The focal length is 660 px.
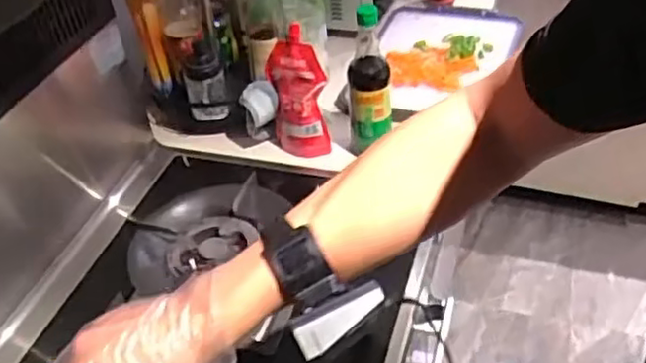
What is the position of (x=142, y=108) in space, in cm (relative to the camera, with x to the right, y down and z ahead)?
(-33.6, -13.7, 123.5)

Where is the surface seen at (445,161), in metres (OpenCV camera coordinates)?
(0.083, -0.014, 0.445)

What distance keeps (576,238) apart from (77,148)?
4.992 ft

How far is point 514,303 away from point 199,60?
1.208m

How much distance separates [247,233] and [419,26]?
2.118 feet

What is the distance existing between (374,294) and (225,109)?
2.437 feet

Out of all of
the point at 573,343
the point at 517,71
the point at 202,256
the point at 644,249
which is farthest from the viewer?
the point at 644,249

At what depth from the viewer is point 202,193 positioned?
96.0cm

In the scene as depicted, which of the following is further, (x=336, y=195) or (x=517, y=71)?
(x=336, y=195)

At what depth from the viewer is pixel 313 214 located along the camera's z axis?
0.461 meters

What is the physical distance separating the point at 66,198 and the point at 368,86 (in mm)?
600

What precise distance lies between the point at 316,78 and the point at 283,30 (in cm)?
19.5

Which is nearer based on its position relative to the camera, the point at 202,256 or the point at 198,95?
the point at 202,256

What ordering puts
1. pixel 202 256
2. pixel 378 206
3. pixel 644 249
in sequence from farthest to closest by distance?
pixel 644 249
pixel 202 256
pixel 378 206

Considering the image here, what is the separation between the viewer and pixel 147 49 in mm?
1101

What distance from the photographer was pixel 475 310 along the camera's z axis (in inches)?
73.04

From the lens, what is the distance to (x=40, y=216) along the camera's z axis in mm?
1199

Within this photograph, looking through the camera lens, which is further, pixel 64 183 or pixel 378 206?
pixel 64 183

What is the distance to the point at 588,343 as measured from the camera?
1703mm

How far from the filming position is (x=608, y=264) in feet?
6.391

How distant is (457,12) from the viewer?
1.388m

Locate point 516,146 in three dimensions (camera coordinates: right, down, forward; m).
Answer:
(0.125, -0.023, 0.427)

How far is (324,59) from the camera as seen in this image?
1235 mm
